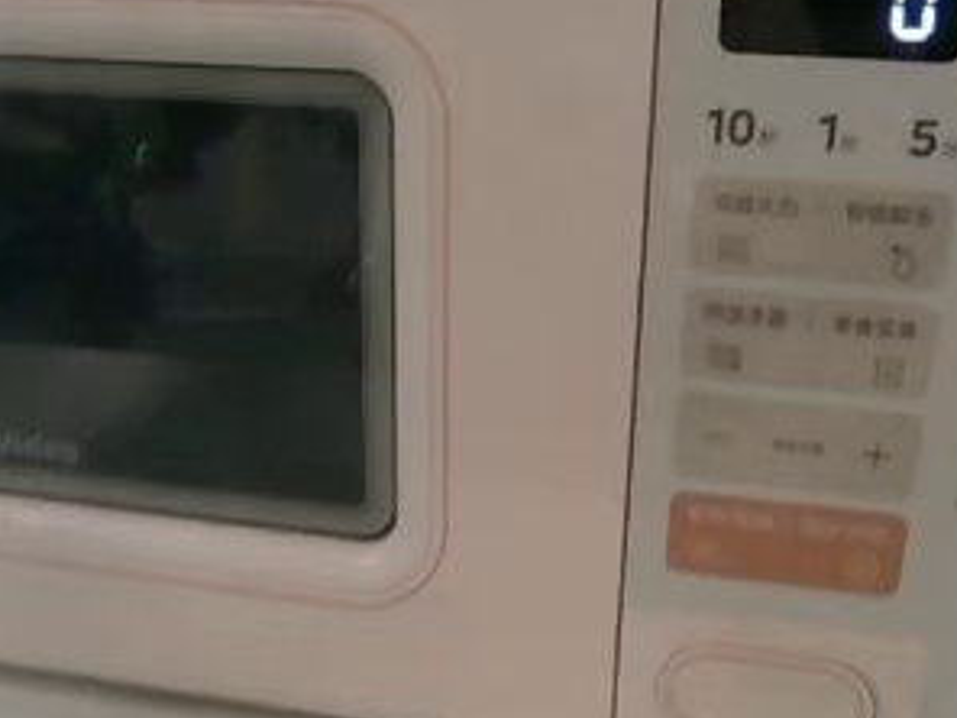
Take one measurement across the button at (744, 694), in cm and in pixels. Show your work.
Actual span ≈ 5.6 cm
Edge pixels: (661, 682), (875, 715)
Span in pixels = sqrt((875 - 661)^2 + (715 - 682)^2) = 217 px
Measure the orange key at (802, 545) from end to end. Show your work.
Actual span ≈ 5.6 cm
Edge pixels: (671, 529), (899, 557)
Span in pixels = sqrt((899 - 671)^2 + (557 - 529)^2) = 230 px
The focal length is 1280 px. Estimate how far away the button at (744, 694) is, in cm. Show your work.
Depth = focal length * actual span / span in pixels = 1280 * 5.6 / 217 = 33.0 cm
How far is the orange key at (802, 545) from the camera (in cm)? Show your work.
Depth = focal length * actual span / span in pixels = 1280 * 5.6 / 230 = 31.2 cm
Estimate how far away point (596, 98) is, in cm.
29.0
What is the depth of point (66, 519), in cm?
37.3
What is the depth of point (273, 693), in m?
0.377
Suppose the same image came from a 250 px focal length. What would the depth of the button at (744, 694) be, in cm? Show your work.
Depth = focal length * actual span / span in pixels = 250 * 5.6 / 217 = 6.5 cm
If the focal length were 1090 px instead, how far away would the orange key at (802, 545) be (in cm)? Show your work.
Depth = focal length * actual span / span in pixels = 1090 * 5.6 / 230 = 26.5 cm
